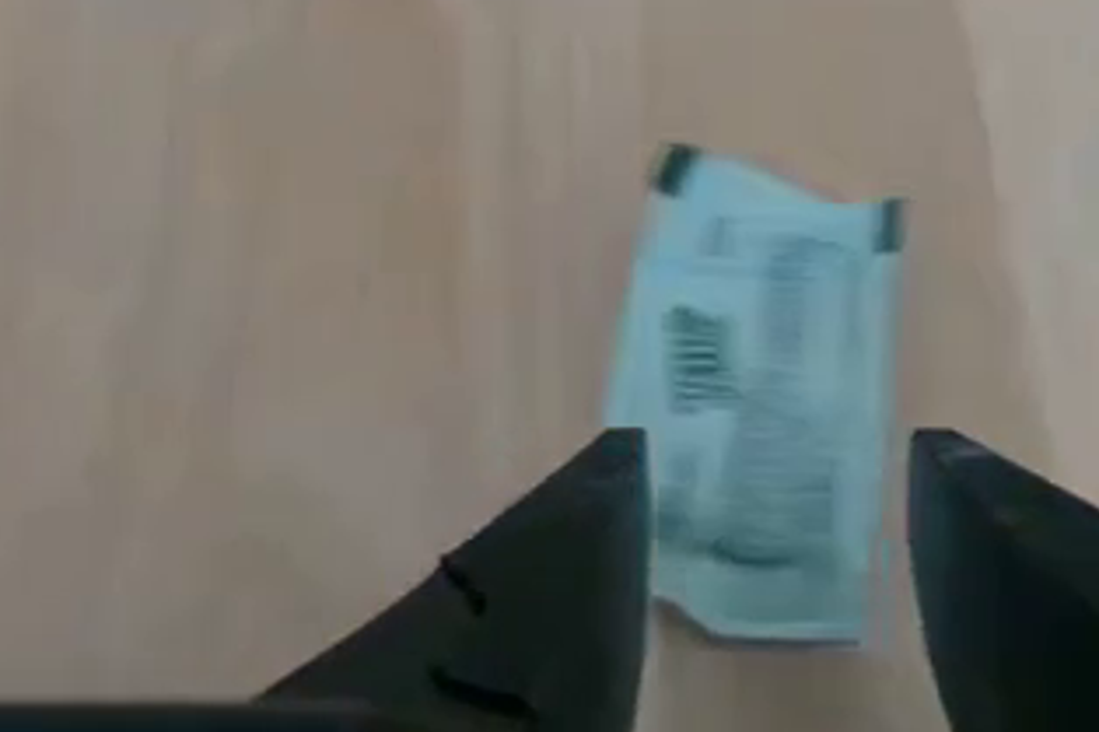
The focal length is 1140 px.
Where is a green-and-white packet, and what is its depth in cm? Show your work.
Pixel: (764, 302)
Opposite edges: (722, 636), (776, 180)
Size in pixels = sqrt((776 - 722)**2 + (636 - 180)**2) = 459 px
Actual size ~ 5.5 cm
Depth = focal length * actual size / size in pixels = 1140 * 5.5 / 459 = 13.7 cm
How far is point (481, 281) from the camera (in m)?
0.14
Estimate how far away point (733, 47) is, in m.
0.16
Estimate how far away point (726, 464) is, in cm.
12.8
